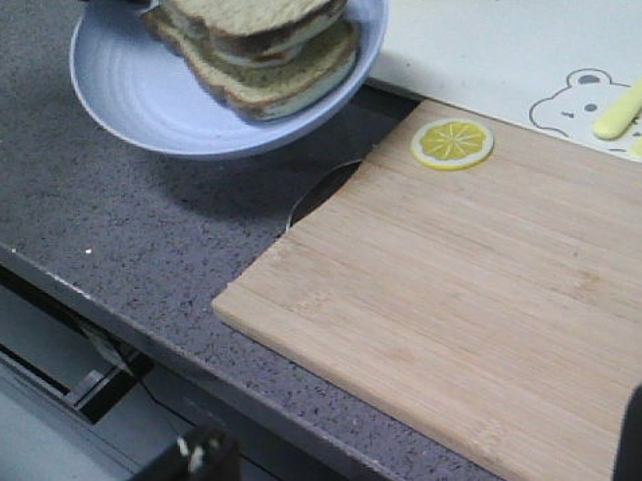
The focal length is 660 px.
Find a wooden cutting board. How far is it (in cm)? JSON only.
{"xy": [496, 301], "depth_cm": 37.9}
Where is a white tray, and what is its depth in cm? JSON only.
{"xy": [537, 54], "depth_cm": 56.9}
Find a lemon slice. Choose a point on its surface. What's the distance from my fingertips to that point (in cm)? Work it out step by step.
Where the fingertips would meet: at (426, 468), depth ≈ 11.7 cm
Lemon slice: at (447, 144), depth ≈ 47.1 cm
Forward = object depth - fingertip depth = 47.1 - 11.7 = 35.4 cm
Right of the fingertips ≈ 2.4 cm
Down from the fingertips ≈ -13.3 cm
Straight-line distance = sqrt(forward^2 + right^2 + down^2) = sqrt(35.4^2 + 2.4^2 + (-13.3)^2) = 37.9 cm
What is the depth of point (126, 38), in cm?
49.6
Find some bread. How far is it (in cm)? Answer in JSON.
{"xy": [266, 93], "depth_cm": 43.8}
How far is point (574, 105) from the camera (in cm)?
51.6
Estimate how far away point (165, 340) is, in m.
0.400
